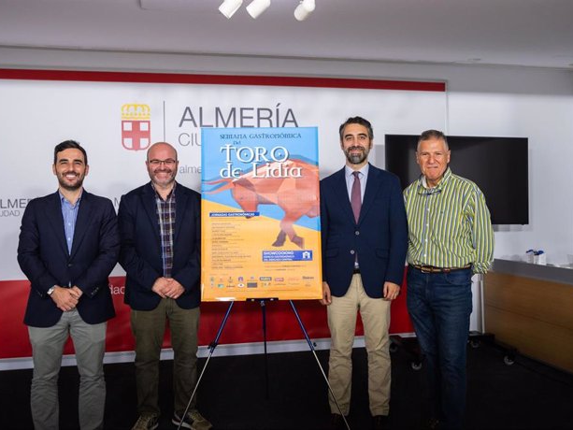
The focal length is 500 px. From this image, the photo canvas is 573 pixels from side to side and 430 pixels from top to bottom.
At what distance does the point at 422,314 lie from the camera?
2.90 metres

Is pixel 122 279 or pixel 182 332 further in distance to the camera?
pixel 122 279

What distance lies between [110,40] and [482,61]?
343cm

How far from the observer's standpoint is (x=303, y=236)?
2856mm

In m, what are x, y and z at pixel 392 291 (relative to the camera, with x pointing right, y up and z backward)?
(0.63, -0.45, -2.94)

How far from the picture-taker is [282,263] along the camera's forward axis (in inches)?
112

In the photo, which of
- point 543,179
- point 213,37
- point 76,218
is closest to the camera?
point 76,218

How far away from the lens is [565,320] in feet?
13.3

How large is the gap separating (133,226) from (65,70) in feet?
7.34

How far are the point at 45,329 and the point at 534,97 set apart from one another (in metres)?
4.97

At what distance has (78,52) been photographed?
14.8 feet

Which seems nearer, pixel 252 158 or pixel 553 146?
pixel 252 158

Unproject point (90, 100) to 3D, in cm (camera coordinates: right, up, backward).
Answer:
(-176, 103, -449)

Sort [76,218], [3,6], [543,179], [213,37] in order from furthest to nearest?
[543,179]
[213,37]
[3,6]
[76,218]

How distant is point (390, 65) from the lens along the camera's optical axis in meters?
4.95

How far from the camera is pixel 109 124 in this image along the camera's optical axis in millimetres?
4522

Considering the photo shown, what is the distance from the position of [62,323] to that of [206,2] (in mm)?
2175

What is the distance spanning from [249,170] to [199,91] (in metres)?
2.07

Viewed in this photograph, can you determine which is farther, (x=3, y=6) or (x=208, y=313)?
(x=208, y=313)

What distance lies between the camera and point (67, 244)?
9.01 feet

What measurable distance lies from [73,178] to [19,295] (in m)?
2.22

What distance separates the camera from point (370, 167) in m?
3.09

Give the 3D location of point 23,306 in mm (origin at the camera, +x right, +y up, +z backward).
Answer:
(-2311, -802, -4421)
